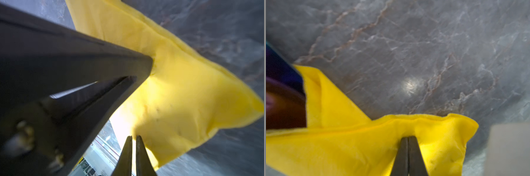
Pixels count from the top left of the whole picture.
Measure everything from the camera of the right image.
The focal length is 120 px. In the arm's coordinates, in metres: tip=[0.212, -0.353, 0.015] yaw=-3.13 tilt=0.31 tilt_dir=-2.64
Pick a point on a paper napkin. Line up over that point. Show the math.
Paper napkin: at (344, 147)
Where the gripper would land: (403, 142)
Gap right in the image ≈ -0.040 m
Gap up in the image ≈ 0.018 m (measured in the arm's xy plane; from this camera angle, the point appears below the landing spot)
Image right, in the arm's axes = (cos(yaw), sin(yaw)) = (cos(-3.13), sin(-3.13)) = (-1.000, -0.012)
Image up, in the arm's axes = (-sin(yaw), cos(yaw)) = (0.012, -1.000)
Move = gap right × image right + gap up × image up = -0.040 × (-1.000, -0.012) + 0.018 × (0.012, -1.000) = (0.040, -0.018) m
Target = tip + move = (0.212, -0.353) + (0.040, -0.018) = (0.252, -0.371) m
Length of the move = √(0.040² + (-0.018)²) = 0.044 m
Lined up before the move (within 0.02 m)? 0.044 ≥ 0.02, so no
